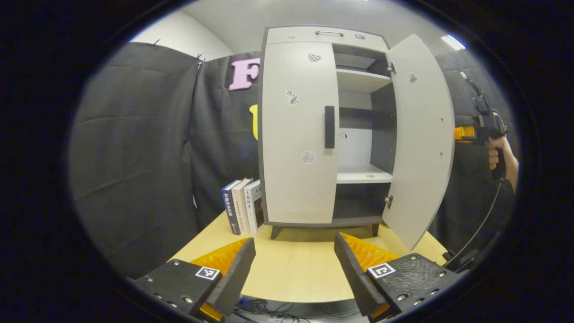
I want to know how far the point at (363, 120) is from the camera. 73.4cm
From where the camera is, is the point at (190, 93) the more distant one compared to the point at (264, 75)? yes
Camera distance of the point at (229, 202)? 63.9cm
